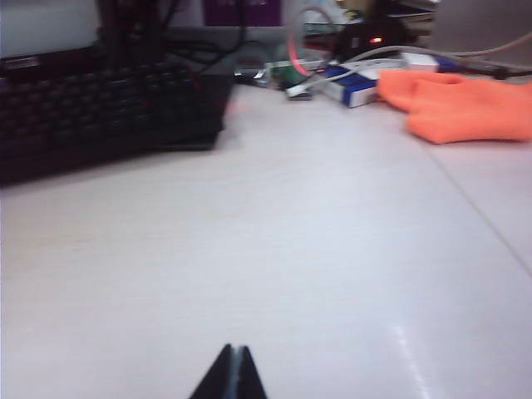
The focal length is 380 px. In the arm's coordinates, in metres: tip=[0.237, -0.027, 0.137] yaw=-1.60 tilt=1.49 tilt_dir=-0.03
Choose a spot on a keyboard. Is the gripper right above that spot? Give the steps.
Keyboard: at (100, 108)
Where the gripper would land: below the picture
Error right in the picture ≈ -0.173 m
Error up in the picture ≈ 0.318 m
Picture right, in the arm's axes = (cos(yaw), sin(yaw)) = (cos(-1.60), sin(-1.60)) = (-0.029, -1.000)
Picture up, in the arm's axes = (-sin(yaw), cos(yaw)) = (1.000, -0.029)
Move = error right * picture right + error up * picture up = -0.173 * (-0.029, -1.000) + 0.318 * (1.000, -0.029) = (0.323, 0.164) m
Goal = tip + move = (0.237, -0.027) + (0.323, 0.164) = (0.560, 0.137) m
Distance to move = sqrt(0.323^2 + 0.164^2) = 0.362 m
Lined up (within 0.02 m)? 0.362 >= 0.02, so no
